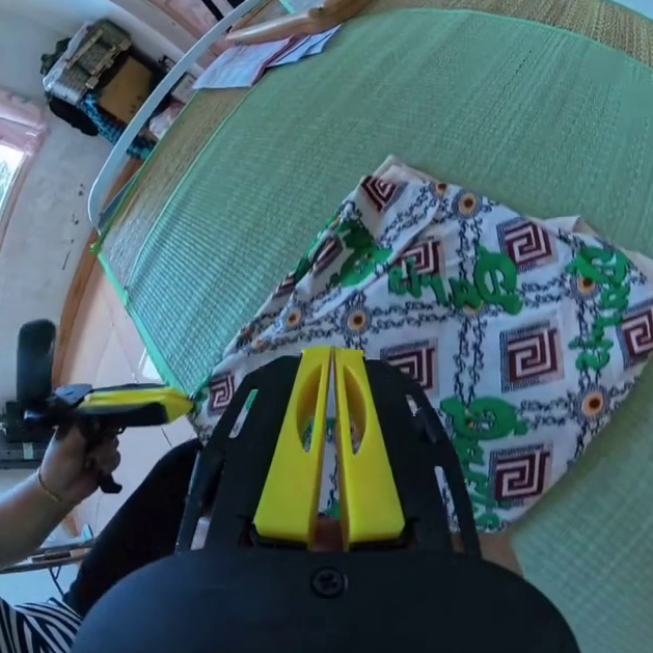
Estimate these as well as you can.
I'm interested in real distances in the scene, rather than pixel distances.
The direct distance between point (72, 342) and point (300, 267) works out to 376 cm.
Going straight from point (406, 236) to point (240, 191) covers 35 cm.
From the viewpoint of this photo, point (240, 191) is 50 cm away.
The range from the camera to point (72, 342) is 267 cm.
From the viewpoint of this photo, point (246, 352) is 36 cm away.
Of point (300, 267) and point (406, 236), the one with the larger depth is point (300, 267).
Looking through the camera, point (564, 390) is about 20 cm away.
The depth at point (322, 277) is 34 cm.
